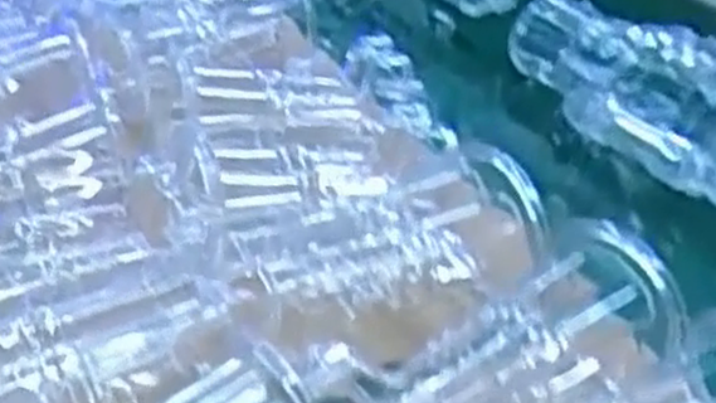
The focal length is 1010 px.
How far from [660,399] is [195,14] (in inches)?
13.99

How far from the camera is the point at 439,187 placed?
461mm

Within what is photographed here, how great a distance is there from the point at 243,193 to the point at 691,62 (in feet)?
0.844

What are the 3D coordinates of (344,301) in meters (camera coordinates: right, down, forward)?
(-0.006, 0.042, 0.423)

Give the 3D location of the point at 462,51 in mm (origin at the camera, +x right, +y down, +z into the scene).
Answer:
(72, -108, 763)

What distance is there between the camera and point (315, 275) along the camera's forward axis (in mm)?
425

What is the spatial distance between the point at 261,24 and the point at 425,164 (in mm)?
189

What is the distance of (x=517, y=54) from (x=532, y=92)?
0.037 metres

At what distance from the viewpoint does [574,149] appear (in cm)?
62.4

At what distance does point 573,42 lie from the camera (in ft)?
2.085

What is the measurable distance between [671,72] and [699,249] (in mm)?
99

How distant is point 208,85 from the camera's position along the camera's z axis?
0.542m

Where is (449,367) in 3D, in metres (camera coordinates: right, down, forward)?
(0.032, 0.061, 0.377)

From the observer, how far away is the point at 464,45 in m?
0.758

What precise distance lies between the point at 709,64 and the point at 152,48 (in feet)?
0.969

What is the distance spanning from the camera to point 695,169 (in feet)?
1.844

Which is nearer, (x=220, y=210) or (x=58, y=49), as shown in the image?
(x=220, y=210)

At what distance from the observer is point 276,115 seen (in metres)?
0.548

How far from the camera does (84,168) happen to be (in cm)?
49.0
